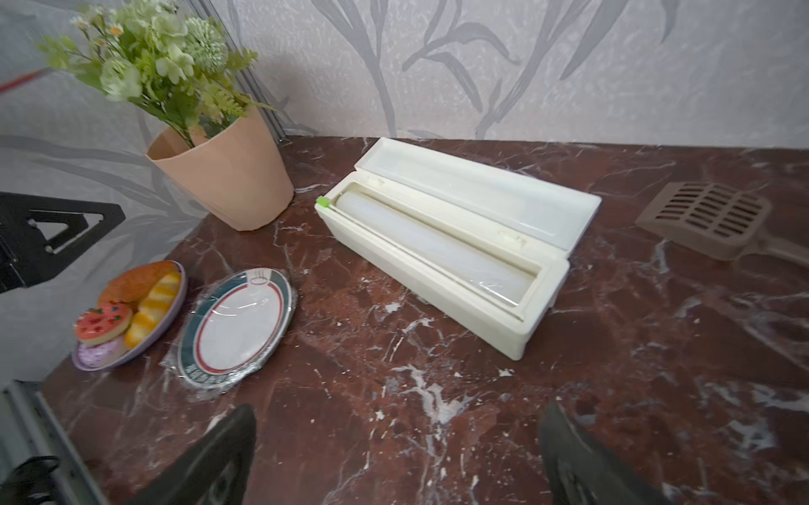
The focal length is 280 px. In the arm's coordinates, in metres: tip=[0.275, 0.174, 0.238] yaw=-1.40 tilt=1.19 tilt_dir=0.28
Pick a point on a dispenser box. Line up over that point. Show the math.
Dispenser box: pixel (512, 216)
Going straight down, the gripper lands at: (464, 482)
Error right in the picture ≈ 0.095 m
Error up in the picture ≈ 0.223 m
Picture right, in the arm's axes = (cos(yaw), sin(yaw)) = (cos(-1.40), sin(-1.40)) = (0.170, -0.985)
Picture up, in the arm's axes = (-sin(yaw), cos(yaw)) = (0.985, 0.170)
Move = error right × picture right + error up × picture up = 0.095 × (0.170, -0.985) + 0.223 × (0.985, 0.170) = (0.236, -0.056) m
Goal = tip + move = (0.275, 0.174) + (0.236, -0.056) = (0.511, 0.118) m
Distance to move = √(0.236² + (-0.056)²) = 0.243 m
Lined up before moving (within 0.02 m)? 0.243 ≥ 0.02, so no
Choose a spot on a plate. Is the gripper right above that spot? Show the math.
Plate: pixel (234, 330)
Going straight down, the gripper lands at: (464, 482)
Error right in the picture ≈ -0.323 m
Error up in the picture ≈ 0.180 m
Picture right, in the arm's axes = (cos(yaw), sin(yaw)) = (cos(-1.40), sin(-1.40)) = (0.170, -0.985)
Picture up, in the arm's axes = (-sin(yaw), cos(yaw)) = (0.985, 0.170)
Move = error right × picture right + error up × picture up = -0.323 × (0.170, -0.985) + 0.180 × (0.985, 0.170) = (0.122, 0.349) m
Goal = tip + move = (0.275, 0.174) + (0.122, 0.349) = (0.397, 0.523) m
Distance to move = √(0.122² + 0.349²) = 0.370 m
Lined up (within 0.02 m)? 0.370 ≥ 0.02, so no
